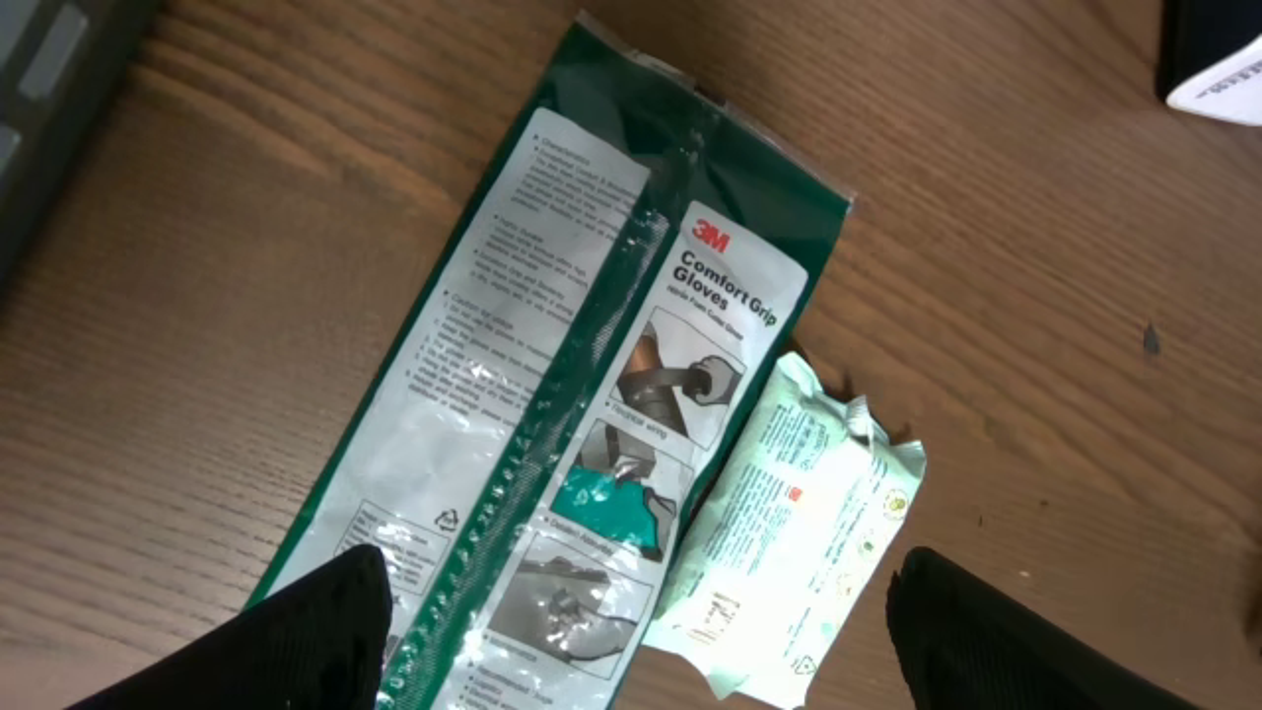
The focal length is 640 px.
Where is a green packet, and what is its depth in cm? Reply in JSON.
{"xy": [523, 466], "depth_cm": 23.7}
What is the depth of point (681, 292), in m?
0.25
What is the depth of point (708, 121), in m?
0.26
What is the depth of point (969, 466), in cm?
30.3
